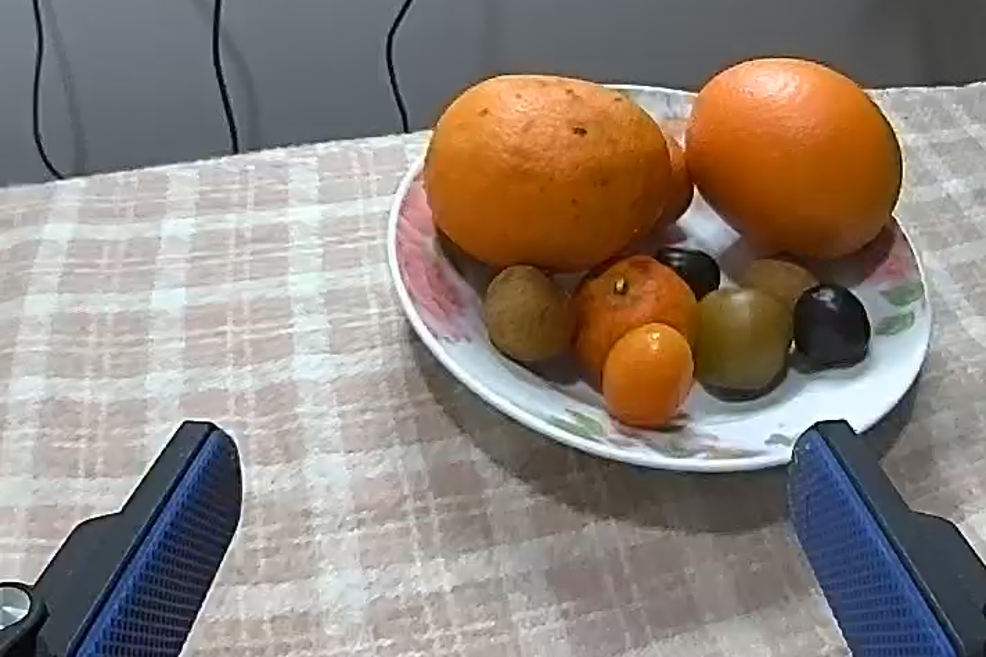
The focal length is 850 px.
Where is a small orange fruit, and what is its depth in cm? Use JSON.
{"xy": [651, 362], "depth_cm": 21.3}
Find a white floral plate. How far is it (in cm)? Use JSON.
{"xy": [443, 287], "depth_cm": 25.5}
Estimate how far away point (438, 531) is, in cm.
21.7
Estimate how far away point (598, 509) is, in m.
0.23
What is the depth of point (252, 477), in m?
0.22
